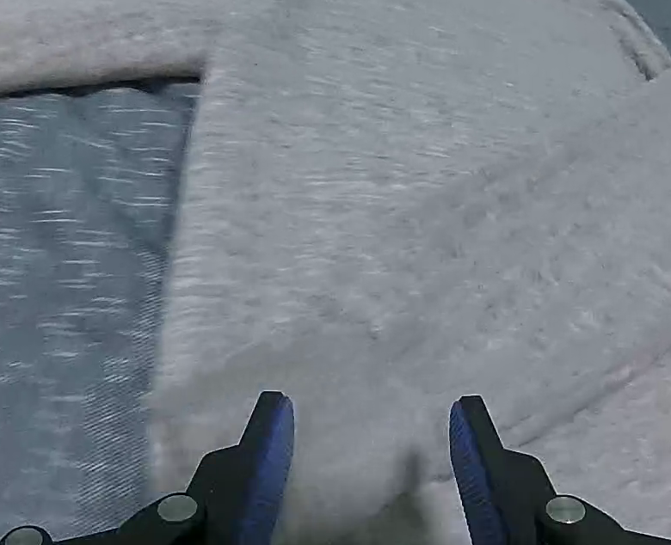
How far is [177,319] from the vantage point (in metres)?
0.17

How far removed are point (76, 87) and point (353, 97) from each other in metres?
0.13

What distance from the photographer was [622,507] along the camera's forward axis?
182 mm

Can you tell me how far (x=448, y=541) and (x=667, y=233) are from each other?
0.23 meters

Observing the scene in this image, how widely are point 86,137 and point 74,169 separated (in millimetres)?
17

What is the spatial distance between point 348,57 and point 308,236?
113 mm

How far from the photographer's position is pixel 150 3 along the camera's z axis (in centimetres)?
22.5

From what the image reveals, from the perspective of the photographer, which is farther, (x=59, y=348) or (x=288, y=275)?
(x=288, y=275)

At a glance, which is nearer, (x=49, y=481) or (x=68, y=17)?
(x=49, y=481)

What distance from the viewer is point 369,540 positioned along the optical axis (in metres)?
0.16

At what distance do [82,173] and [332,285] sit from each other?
11.0 cm

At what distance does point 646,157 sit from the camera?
30.8cm

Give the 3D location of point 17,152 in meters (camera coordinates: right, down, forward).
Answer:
(-0.132, -0.048, 0.185)

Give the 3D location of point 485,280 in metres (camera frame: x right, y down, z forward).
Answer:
(0.063, 0.004, 0.218)

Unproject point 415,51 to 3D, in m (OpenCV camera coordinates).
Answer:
(0.044, -0.125, 0.278)

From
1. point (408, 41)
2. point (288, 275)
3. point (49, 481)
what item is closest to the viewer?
point (49, 481)

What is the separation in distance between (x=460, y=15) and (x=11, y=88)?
27.3 centimetres

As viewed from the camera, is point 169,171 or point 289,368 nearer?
point 289,368

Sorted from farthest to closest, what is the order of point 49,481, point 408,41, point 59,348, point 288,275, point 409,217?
point 408,41 → point 409,217 → point 288,275 → point 59,348 → point 49,481

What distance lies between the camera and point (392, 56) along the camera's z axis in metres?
0.27

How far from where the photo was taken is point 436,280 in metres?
0.21

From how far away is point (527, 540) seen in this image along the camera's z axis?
0.07 m

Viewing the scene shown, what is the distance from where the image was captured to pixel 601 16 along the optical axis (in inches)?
15.11
